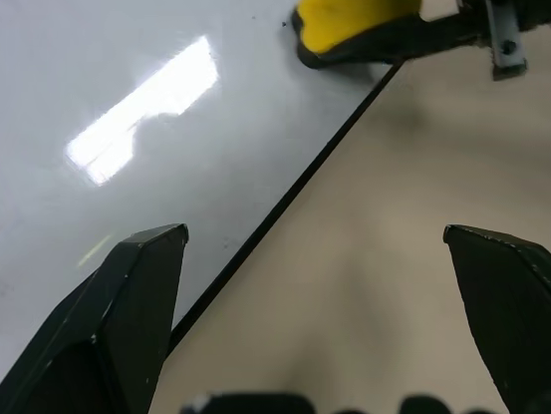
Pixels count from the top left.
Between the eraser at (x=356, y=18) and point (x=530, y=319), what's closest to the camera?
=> point (x=530, y=319)
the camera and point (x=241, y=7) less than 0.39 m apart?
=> yes
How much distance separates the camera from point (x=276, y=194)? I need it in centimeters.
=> 18.3 cm
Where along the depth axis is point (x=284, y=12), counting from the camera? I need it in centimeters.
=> 20.3 cm
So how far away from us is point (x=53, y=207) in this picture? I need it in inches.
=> 5.5 in
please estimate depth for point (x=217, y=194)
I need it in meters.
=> 0.169 m
